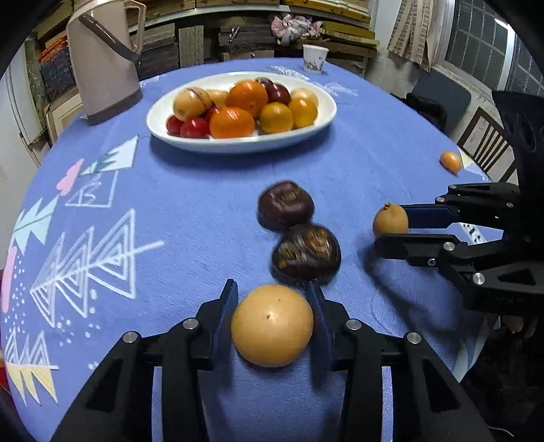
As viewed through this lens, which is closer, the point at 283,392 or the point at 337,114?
the point at 283,392

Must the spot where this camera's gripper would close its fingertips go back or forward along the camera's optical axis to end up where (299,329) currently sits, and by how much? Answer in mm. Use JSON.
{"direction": "back", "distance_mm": 41}

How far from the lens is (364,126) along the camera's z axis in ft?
0.898

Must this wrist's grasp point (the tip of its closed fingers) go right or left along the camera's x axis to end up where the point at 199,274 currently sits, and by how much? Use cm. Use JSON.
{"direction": "left", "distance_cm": 5.1}

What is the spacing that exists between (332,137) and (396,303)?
0.208m

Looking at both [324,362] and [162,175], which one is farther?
[162,175]

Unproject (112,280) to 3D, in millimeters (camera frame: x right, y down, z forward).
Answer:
(-127, 39, 126)

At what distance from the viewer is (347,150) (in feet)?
0.751

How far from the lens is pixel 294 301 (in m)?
0.097

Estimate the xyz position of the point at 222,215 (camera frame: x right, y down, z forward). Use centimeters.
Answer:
(-4.1, -1.3, 16.6)

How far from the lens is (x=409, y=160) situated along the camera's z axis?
0.235 m

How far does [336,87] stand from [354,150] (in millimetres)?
276

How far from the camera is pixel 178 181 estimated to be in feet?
0.615

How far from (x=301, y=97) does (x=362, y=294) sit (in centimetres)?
23.4

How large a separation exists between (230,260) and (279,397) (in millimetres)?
98

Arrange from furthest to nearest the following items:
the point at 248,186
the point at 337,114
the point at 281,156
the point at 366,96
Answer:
1. the point at 366,96
2. the point at 337,114
3. the point at 281,156
4. the point at 248,186

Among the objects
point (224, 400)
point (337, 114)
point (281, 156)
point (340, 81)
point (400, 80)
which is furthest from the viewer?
point (400, 80)

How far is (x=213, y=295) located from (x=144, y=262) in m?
0.064

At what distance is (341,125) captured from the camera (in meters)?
0.267

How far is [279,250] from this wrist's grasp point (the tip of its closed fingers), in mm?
24

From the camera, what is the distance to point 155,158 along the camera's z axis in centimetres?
21.0

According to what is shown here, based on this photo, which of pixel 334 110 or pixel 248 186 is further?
pixel 334 110

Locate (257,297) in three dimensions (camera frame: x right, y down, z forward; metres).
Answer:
(-0.007, 0.032, 0.098)

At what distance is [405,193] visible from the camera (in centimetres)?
19.4

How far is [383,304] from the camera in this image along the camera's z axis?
0.128m

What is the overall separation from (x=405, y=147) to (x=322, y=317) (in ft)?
0.973

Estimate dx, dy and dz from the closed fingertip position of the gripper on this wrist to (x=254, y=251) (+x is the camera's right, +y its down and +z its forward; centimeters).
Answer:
(-1.3, -2.1, 1.9)
